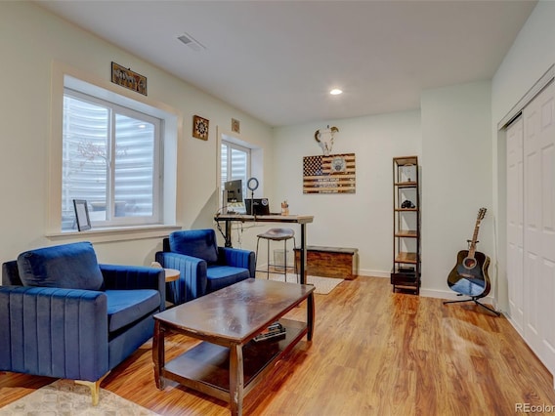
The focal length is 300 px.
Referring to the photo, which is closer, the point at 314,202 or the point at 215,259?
the point at 215,259

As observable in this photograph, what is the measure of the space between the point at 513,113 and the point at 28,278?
3.98 meters

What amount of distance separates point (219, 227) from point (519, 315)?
3375 mm

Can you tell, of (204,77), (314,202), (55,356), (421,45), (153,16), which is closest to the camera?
(55,356)

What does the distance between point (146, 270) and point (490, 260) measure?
11.7 feet

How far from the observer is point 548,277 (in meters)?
2.20

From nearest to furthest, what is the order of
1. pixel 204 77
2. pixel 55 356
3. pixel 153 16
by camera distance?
pixel 55 356
pixel 153 16
pixel 204 77

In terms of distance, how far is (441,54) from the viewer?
298cm

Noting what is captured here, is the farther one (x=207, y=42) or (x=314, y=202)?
(x=314, y=202)

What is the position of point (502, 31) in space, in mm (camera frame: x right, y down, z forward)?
(1870, -1469, 2610)

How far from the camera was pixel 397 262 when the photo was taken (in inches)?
161

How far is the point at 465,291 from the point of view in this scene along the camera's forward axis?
3391 millimetres

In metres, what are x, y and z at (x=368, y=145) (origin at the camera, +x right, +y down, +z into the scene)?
(1.49, -1.02, 5.06)

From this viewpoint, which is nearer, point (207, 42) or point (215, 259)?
point (207, 42)

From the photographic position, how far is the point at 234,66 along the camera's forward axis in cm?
320

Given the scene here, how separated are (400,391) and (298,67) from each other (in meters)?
2.99

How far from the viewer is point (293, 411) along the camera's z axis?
65.0 inches

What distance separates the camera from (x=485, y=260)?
11.1 ft

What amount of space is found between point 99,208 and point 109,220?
16 centimetres

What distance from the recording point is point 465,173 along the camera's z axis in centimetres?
367

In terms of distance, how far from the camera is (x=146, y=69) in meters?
3.06

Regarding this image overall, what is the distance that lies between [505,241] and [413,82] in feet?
6.64

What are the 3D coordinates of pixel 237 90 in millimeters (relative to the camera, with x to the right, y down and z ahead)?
(-512, -1506, 3871)
